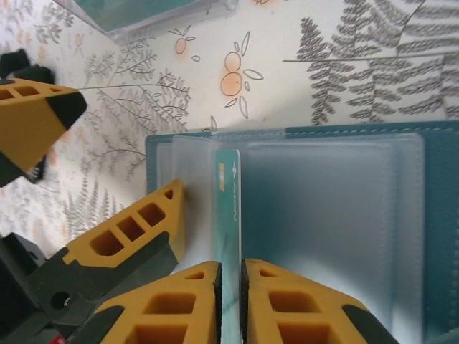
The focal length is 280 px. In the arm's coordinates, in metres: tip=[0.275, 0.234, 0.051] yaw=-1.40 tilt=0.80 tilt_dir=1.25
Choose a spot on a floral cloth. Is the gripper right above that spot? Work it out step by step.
Floral cloth: at (301, 50)
Where the gripper would land: (283, 247)
Gap right in the image: about 0.004 m
Gap up in the image: about 0.078 m
Image right, in the arm's axes = (cos(yaw), sin(yaw)) = (cos(-1.40), sin(-1.40)) = (0.170, -0.985)
Image up, in the arm's axes = (-sin(yaw), cos(yaw)) = (0.985, 0.170)
Move = gap right * image right + gap up * image up = 0.004 * (0.170, -0.985) + 0.078 * (0.985, 0.170) = (0.078, 0.009) m
New position = tip + move = (0.275, 0.234) + (0.078, 0.009) = (0.353, 0.243) m
Length of the move = sqrt(0.078^2 + 0.009^2) = 0.079 m
Lined up (within 0.02 m)? 0.079 >= 0.02, so no
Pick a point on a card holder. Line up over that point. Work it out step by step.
Card holder: at (437, 229)
Where the gripper would land: (283, 247)
Gap right in the image: about 0.051 m
Gap up in the image: about 0.018 m
Image right, in the arm's axes = (cos(yaw), sin(yaw)) = (cos(-1.40), sin(-1.40)) = (0.170, -0.985)
Image up, in the arm's axes = (-sin(yaw), cos(yaw)) = (0.985, 0.170)
Move = gap right * image right + gap up * image up = 0.051 * (0.170, -0.985) + 0.018 * (0.985, 0.170) = (0.026, -0.047) m
New position = tip + move = (0.275, 0.234) + (0.026, -0.047) = (0.301, 0.187) m
Length of the move = sqrt(0.026^2 + (-0.047)^2) = 0.054 m
Already lined up (within 0.02 m)? 0.054 >= 0.02, so no
